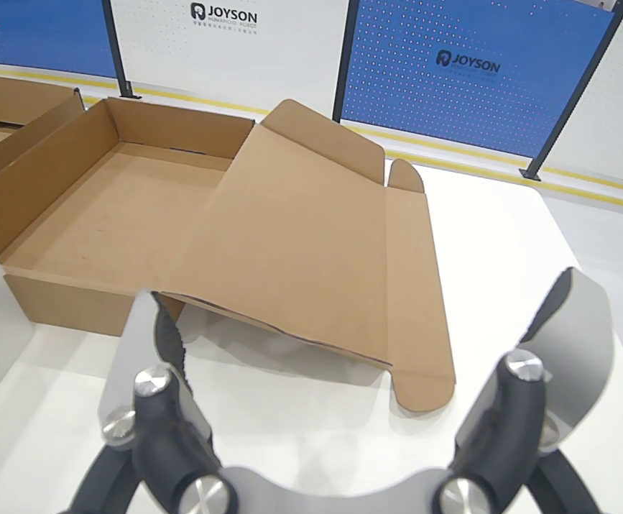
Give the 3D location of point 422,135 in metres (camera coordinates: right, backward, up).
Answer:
(0.786, -2.410, 0.858)

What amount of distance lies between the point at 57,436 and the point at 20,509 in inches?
1.89

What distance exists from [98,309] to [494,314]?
38.3 cm

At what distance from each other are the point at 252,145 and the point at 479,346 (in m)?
0.351

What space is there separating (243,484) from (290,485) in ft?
0.699

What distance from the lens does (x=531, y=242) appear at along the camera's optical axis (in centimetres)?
46.2

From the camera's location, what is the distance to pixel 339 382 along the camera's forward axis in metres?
0.294

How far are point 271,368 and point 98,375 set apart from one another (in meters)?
0.138

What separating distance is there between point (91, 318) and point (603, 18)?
8.782ft

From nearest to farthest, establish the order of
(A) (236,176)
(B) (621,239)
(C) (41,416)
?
(C) (41,416)
(A) (236,176)
(B) (621,239)

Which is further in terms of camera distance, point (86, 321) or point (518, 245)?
point (518, 245)

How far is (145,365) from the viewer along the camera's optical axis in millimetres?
90

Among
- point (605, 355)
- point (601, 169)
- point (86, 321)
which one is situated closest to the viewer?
point (605, 355)

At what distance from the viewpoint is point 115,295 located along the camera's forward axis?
0.870 ft

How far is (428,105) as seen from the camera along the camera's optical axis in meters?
2.260

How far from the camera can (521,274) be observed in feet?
1.356

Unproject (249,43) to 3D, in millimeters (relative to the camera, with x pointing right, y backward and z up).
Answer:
(-384, -2212, 1334)

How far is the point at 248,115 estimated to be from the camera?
2.463 metres

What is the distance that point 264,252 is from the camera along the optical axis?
0.327 meters

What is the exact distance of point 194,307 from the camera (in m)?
0.338

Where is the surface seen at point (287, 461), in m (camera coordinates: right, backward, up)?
(-0.018, -0.246, -0.151)

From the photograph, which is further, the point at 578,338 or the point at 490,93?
the point at 490,93

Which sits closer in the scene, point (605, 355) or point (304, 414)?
point (605, 355)
